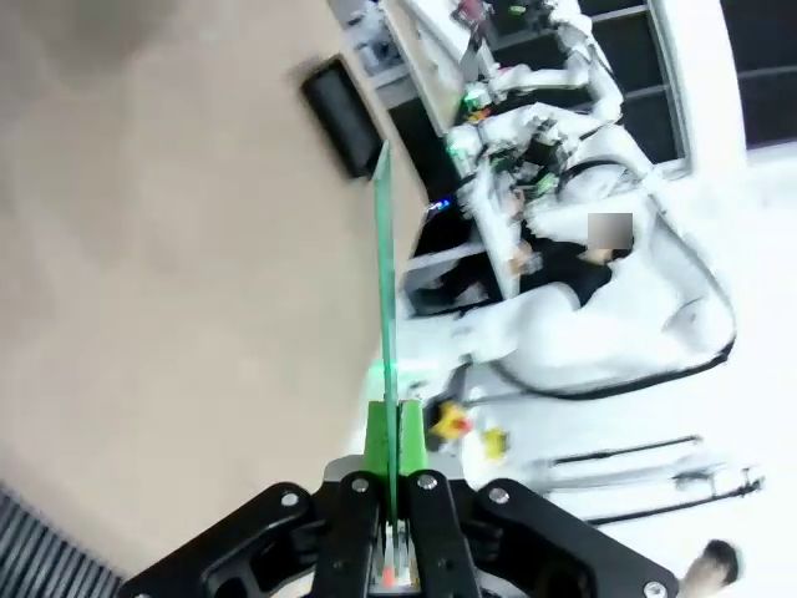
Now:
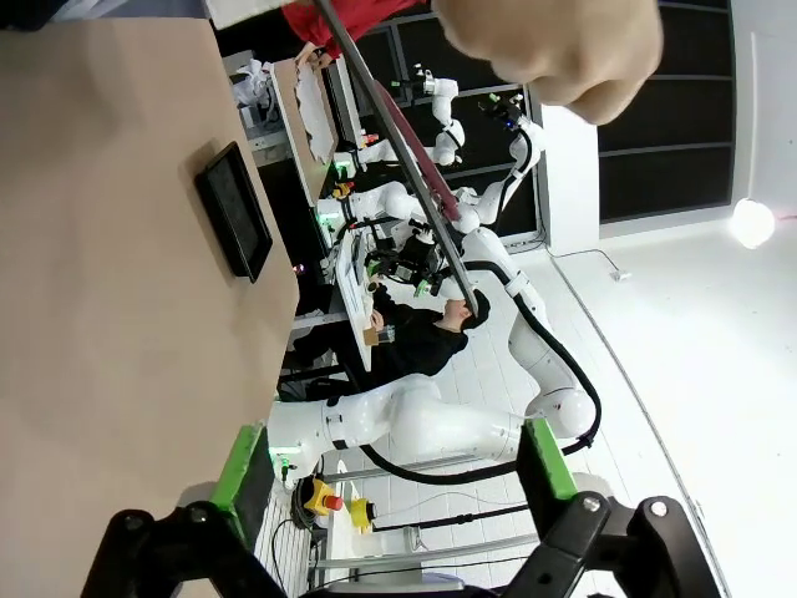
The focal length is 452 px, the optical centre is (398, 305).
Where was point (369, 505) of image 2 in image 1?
[503, 435]
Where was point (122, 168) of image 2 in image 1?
[217, 77]
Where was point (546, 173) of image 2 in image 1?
[687, 98]
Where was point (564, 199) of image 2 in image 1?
[708, 125]
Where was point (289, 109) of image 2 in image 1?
[410, 41]
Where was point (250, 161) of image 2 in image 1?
[362, 78]
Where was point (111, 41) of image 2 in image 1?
out of view
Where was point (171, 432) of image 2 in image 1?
[271, 314]
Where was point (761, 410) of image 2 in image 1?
out of view
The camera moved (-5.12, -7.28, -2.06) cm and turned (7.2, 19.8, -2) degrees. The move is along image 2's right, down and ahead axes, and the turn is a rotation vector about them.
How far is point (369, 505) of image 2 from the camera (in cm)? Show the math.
Same point in image 1: (503, 435)
Lens distortion: too large to triangulate
Depth ≈ 135.4 cm
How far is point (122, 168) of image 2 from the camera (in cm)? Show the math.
Same point in image 1: (217, 77)
Lens distortion: too large to triangulate
Depth ≈ 38.8 cm
